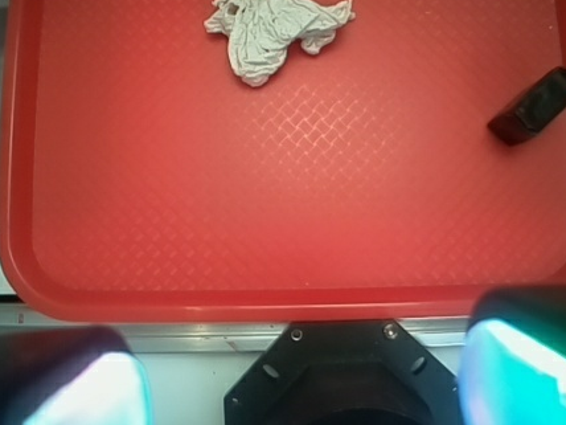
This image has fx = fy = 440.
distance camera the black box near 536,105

24.5cm

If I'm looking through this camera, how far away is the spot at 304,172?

28.9cm

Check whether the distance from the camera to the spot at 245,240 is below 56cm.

yes

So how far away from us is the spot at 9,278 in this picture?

27.6cm

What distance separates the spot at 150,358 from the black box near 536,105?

28.8cm

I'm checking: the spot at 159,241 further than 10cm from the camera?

yes

